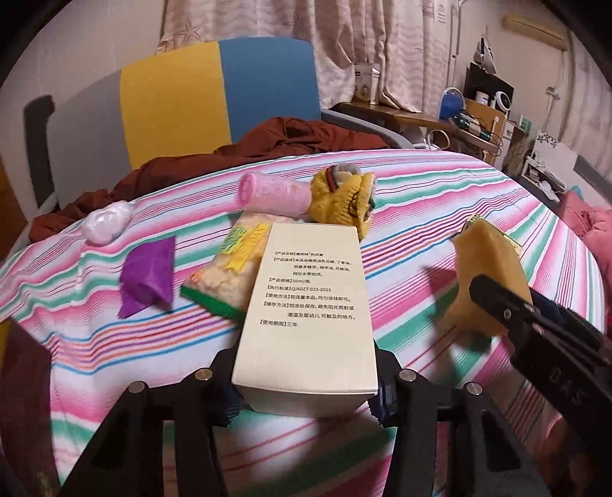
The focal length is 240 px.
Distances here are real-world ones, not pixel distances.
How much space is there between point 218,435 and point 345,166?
8.93 inches

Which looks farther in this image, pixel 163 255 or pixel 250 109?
pixel 250 109

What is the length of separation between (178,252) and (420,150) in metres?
0.532

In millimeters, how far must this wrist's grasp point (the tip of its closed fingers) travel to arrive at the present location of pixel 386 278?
83

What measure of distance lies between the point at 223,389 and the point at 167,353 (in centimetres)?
7.7

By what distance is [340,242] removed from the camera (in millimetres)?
123

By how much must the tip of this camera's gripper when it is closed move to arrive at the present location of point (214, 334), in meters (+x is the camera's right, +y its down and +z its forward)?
(-0.056, 0.008, 0.006)

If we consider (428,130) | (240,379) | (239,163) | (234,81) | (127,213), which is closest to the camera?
(240,379)

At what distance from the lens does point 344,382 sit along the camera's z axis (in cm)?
7.1

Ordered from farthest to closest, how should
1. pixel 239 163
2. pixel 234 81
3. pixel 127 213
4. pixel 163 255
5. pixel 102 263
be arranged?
pixel 234 81
pixel 239 163
pixel 127 213
pixel 102 263
pixel 163 255

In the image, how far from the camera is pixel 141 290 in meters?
0.131

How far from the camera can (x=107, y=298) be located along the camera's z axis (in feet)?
0.468

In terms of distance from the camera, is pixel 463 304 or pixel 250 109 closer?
pixel 463 304

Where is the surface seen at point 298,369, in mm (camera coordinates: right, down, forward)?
(-2, 35, 74)

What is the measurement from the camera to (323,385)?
0.071 meters

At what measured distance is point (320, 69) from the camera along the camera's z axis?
0.821 m

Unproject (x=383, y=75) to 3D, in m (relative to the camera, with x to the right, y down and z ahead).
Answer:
(0.391, -0.945, 0.818)

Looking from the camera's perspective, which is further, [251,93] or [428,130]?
[428,130]

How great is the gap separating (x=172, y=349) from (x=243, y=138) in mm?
473

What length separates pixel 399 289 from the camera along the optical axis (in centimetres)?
16.8

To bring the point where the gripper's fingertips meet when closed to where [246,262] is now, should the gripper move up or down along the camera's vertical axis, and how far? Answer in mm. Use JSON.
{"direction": "up", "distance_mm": 38}

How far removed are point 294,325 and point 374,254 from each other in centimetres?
13.2

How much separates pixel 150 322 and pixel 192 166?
278 mm

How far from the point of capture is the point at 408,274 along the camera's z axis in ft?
0.590

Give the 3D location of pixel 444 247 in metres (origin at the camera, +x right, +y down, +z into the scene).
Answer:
(0.142, -0.020, 0.206)

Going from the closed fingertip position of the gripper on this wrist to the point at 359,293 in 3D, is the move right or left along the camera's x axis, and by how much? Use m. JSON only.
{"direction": "right", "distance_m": 0.024}

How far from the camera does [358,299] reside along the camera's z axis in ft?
0.317
